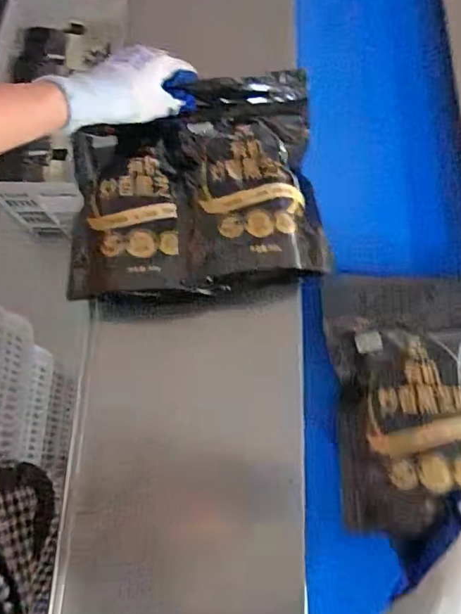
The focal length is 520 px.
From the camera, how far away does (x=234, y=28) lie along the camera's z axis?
1.936m

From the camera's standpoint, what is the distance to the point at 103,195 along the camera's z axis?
54.0 cm

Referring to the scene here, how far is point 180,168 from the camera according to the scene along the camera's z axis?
1.800 ft

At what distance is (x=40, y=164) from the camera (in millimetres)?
1296

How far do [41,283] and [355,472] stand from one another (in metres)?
1.231

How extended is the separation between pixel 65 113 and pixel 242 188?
18.1cm

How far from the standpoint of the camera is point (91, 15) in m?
1.378

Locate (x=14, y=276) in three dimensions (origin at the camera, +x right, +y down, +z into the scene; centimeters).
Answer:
(-59.9, -8.7, 149.5)

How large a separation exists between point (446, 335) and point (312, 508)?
23.1cm

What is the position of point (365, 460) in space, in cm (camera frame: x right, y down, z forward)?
(12.6, 14.2, 48.1)

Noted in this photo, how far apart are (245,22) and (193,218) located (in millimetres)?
1717

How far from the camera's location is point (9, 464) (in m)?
0.610

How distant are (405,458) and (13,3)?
1.501 meters

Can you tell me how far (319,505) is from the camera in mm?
486

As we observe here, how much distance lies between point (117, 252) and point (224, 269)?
0.353 ft

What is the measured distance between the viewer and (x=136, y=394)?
905 mm

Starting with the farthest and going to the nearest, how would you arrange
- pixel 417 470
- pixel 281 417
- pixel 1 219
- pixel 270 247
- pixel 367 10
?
pixel 1 219
pixel 367 10
pixel 281 417
pixel 270 247
pixel 417 470

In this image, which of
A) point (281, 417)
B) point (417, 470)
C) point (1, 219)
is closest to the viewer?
point (417, 470)

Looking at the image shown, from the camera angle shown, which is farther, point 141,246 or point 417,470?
point 141,246

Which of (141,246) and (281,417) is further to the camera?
(281,417)

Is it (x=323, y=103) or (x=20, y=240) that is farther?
(x=20, y=240)

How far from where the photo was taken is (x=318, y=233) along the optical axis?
21.47 inches

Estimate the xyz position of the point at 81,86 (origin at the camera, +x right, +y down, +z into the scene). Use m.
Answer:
(-0.138, -0.206, 0.484)
